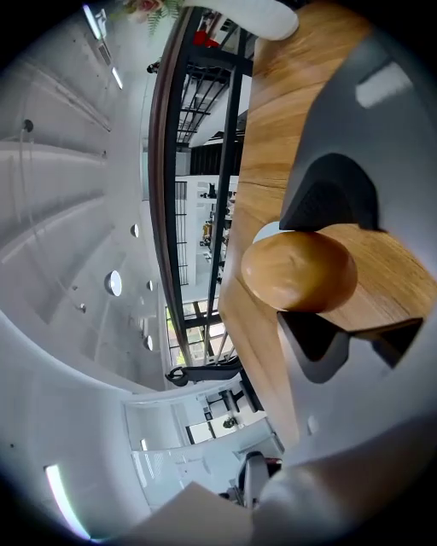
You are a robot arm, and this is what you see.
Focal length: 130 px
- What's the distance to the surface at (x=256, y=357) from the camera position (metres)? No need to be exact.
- ~0.34 meters
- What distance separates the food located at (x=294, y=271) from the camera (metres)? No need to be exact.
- ~0.07 meters
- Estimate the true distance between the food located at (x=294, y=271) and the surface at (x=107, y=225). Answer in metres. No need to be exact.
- ~6.19 meters
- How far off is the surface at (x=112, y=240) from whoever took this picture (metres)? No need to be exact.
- ~4.42 meters
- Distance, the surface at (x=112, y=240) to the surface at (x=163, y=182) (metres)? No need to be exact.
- ~6.03 meters
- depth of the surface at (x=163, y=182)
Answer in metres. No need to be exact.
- ~0.31 meters
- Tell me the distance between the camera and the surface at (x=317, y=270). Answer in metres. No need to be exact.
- ~0.07 meters
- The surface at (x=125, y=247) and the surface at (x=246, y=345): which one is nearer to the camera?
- the surface at (x=246, y=345)
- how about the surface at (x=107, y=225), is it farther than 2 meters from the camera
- yes
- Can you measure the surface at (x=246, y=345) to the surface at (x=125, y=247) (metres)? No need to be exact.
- ~6.72 meters
